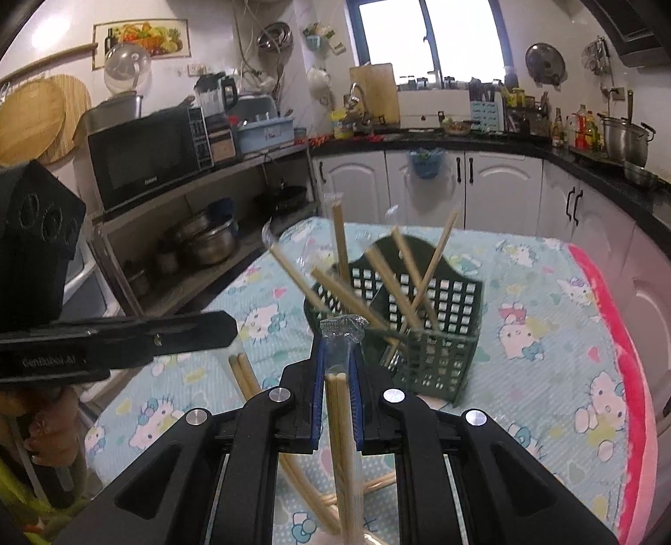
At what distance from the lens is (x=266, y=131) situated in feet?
3.830

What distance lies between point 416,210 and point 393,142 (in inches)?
15.22

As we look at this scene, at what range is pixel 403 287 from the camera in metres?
0.295

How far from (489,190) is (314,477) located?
1340mm

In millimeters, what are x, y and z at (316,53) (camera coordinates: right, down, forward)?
(-134, -1561, 1438)

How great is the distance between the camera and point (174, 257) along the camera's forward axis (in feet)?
3.183

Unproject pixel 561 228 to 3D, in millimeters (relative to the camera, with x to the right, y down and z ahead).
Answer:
(894, -178, 772)

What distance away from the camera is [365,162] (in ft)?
4.379

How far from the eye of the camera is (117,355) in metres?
0.076

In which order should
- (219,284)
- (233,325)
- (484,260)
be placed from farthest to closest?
(219,284) > (484,260) > (233,325)

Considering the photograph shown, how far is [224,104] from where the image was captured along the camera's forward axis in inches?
35.27

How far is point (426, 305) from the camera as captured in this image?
261mm

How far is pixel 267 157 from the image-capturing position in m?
1.117

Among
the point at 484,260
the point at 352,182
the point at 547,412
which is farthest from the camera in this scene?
the point at 352,182

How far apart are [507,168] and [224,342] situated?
136.0 centimetres

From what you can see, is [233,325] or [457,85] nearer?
[233,325]

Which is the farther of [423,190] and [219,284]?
[423,190]

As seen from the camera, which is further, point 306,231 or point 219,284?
point 219,284

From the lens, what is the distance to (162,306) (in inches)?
31.58

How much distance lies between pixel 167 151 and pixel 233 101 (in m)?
0.409

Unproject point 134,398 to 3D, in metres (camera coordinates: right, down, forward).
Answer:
(-0.324, 0.201, 0.304)

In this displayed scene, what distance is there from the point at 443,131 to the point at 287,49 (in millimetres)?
1167

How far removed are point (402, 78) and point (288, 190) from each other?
1150mm
